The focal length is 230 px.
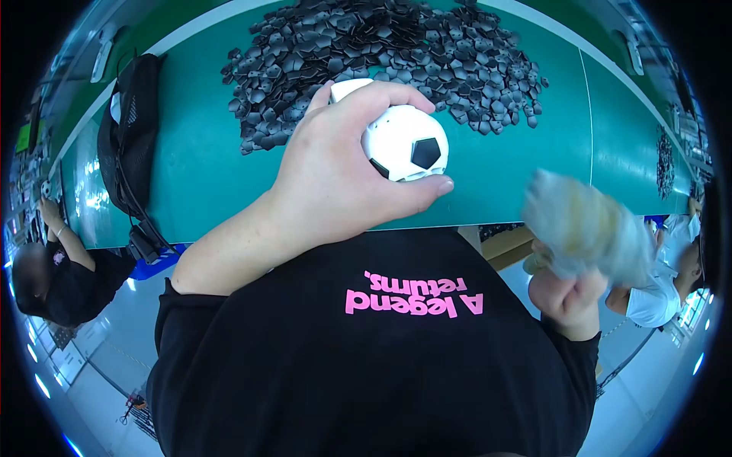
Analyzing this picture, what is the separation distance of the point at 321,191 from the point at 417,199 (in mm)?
57

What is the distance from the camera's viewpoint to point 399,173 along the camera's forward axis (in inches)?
5.27

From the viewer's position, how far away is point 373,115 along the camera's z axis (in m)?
0.12

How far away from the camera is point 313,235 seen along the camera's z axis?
5.79 inches

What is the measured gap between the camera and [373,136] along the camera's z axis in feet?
0.43

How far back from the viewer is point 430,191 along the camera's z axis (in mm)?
140

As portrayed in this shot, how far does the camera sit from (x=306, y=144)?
12.3cm

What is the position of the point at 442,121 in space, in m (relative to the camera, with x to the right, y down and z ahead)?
(0.098, -0.141, 0.254)

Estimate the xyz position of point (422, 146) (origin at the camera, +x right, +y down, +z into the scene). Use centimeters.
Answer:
(3.3, -4.9, 12.1)

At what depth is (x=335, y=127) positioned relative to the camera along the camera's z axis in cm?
11.6

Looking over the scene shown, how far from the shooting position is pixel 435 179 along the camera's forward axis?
0.457 feet

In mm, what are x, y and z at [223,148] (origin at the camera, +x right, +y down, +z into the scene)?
(-185, -114, 253)

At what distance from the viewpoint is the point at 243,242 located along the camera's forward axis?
0.16 meters
